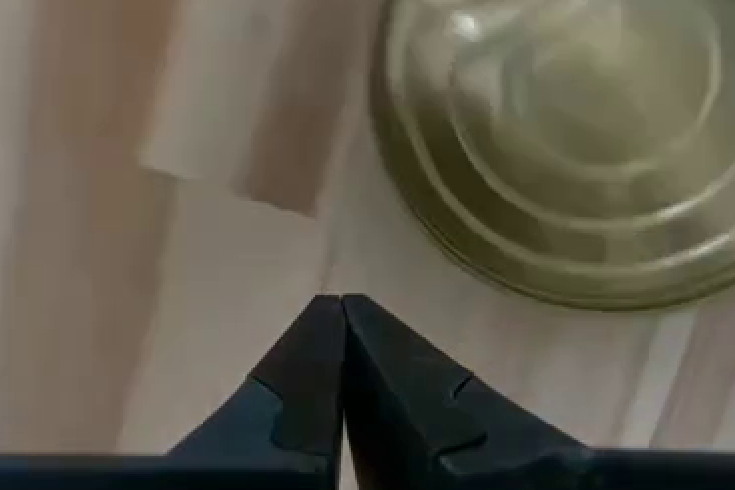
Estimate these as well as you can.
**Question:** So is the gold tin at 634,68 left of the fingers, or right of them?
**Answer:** right

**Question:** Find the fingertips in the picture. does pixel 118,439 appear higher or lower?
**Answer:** lower

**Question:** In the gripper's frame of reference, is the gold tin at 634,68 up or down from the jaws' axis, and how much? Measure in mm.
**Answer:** 38 up

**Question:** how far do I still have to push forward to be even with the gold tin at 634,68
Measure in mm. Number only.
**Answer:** 44

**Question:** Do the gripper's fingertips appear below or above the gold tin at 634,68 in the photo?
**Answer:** below

